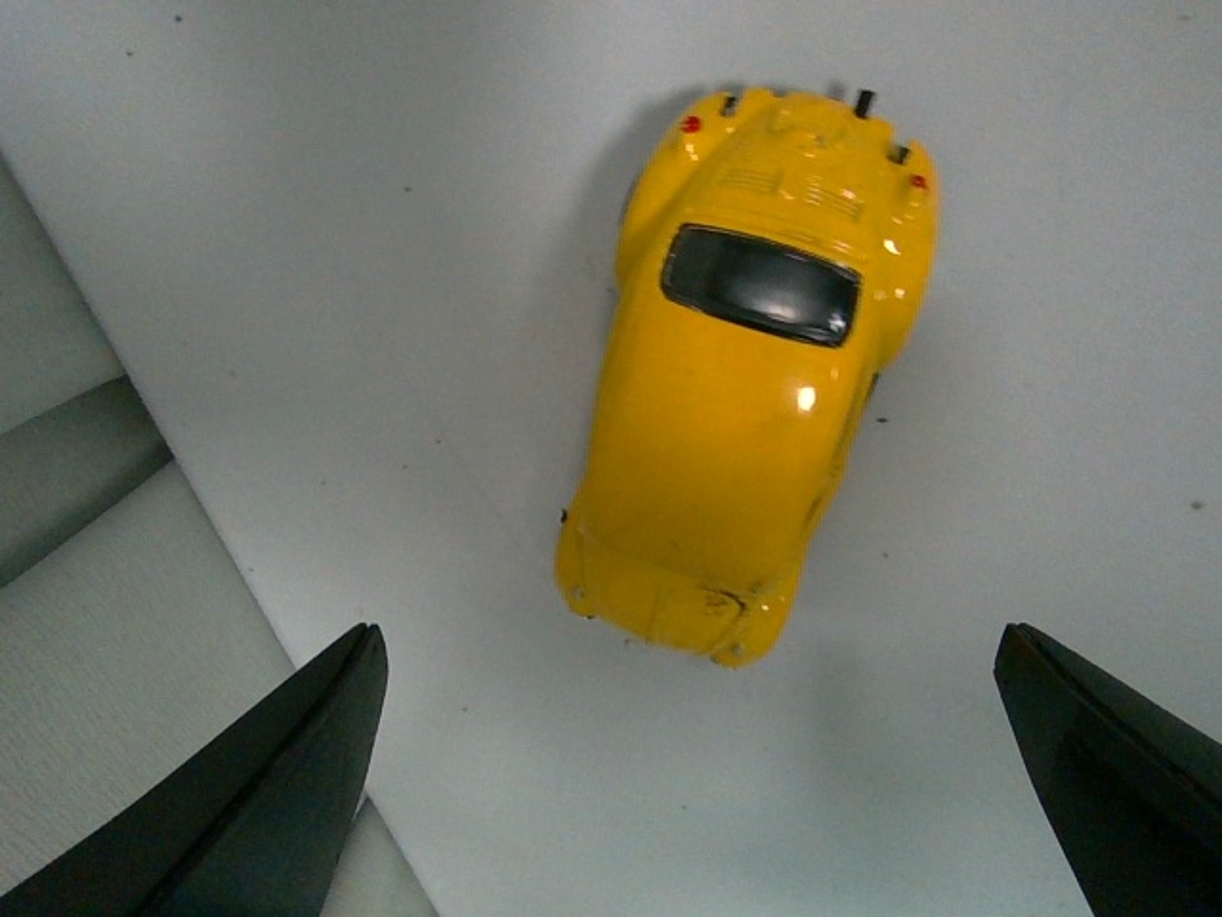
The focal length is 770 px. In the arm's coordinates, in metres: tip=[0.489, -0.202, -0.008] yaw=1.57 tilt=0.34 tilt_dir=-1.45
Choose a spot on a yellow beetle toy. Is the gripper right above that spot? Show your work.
Yellow beetle toy: pixel (743, 383)
Where the gripper would land: (706, 554)
Offset right in the picture ≈ 0.002 m
Offset up in the picture ≈ 0.027 m
Picture right, in the arm's axes = (cos(yaw), sin(yaw)) = (cos(1.57), sin(1.57)) = (0.001, 1.000)
Picture up, in the arm's axes = (-sin(yaw), cos(yaw)) = (-1.000, 0.001)
Move = offset right × picture right + offset up × picture up = 0.002 × (0.001, 1.000) + 0.027 × (-1.000, 0.001) = (-0.027, 0.002) m
New position = tip + move = (0.489, -0.202) + (-0.027, 0.002) = (0.462, -0.200) m
Distance to move = √((-0.027)² + 0.002²) = 0.027 m
Lined up (within 0.02 m)? 0.027 ≥ 0.02, so no
